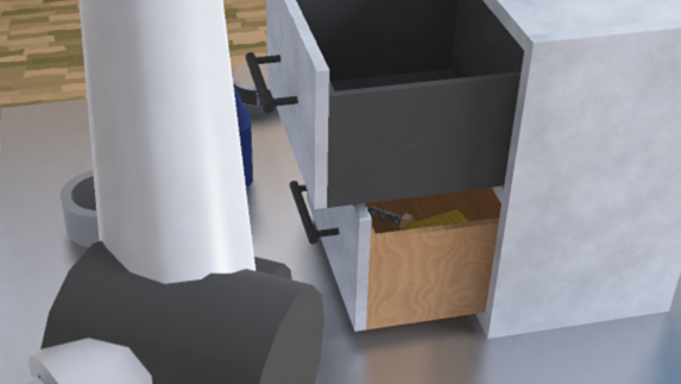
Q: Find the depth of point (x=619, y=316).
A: It's 1.114 m away.
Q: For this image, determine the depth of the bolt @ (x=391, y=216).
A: Maybe 1.207 m.
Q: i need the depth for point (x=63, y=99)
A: Roughly 2.749 m from the viewpoint.
